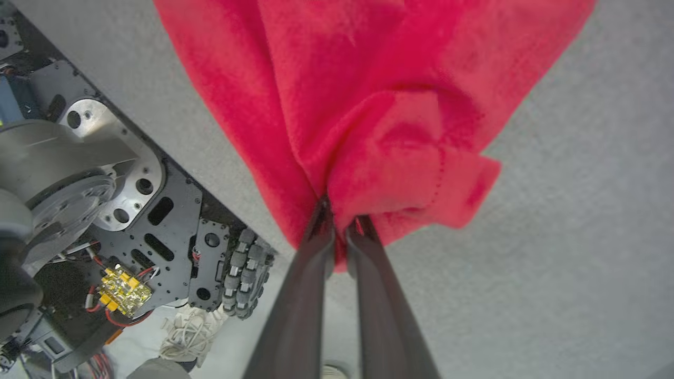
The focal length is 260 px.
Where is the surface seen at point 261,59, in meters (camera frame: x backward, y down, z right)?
(-0.124, -0.062, -0.036)

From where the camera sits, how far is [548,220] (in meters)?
0.142

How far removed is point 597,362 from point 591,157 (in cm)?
16.6

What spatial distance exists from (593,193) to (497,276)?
70 mm

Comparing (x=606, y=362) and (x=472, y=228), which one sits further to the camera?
(x=606, y=362)

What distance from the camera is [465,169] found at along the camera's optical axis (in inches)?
5.03

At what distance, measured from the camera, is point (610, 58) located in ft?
0.367

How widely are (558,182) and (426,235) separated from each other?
0.246 feet

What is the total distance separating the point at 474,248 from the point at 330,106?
0.118 meters

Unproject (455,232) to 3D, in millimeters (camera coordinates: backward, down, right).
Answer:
(-150, 27, 71)

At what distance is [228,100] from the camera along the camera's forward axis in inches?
5.18

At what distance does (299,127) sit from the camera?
125mm

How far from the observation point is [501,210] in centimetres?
14.3

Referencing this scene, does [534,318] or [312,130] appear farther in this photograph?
[534,318]

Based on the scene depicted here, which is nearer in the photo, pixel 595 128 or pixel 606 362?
pixel 595 128

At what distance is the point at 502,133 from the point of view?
0.415ft

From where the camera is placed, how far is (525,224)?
14.4cm
